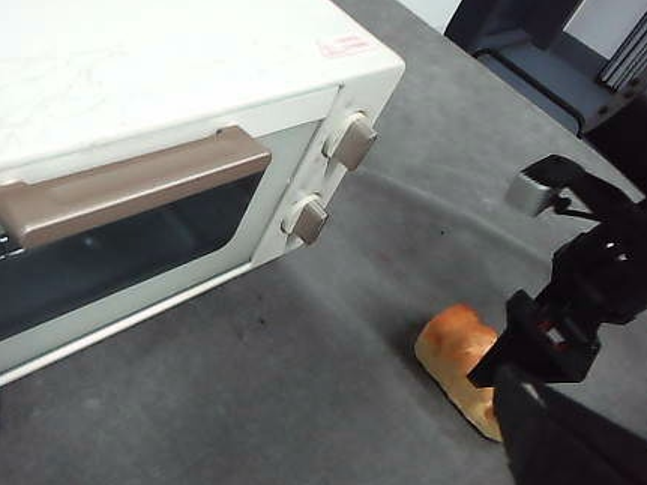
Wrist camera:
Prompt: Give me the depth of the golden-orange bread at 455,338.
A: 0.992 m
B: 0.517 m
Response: B

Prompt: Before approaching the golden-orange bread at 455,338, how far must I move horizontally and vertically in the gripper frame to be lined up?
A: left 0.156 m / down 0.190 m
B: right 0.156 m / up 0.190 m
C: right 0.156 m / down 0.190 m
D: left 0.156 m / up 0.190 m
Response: C

